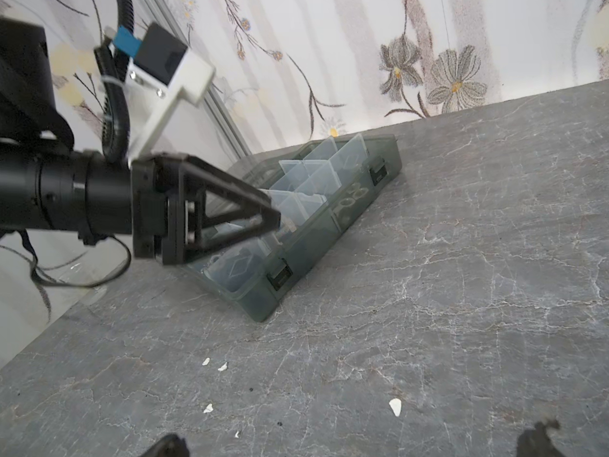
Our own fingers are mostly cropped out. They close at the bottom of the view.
How far must I push the gripper forward so the fingertips line up with the dark grey organizer box located at 259,282, in metres? No need to be exact. Reply in plain English.
Roughly 0.24 meters.

Estimate the left/right move needed to align the gripper with the dark grey organizer box located at 259,282. I need it in metres. No need to be exact. Reply in plain English.
Estimate: 0.09 meters to the left.

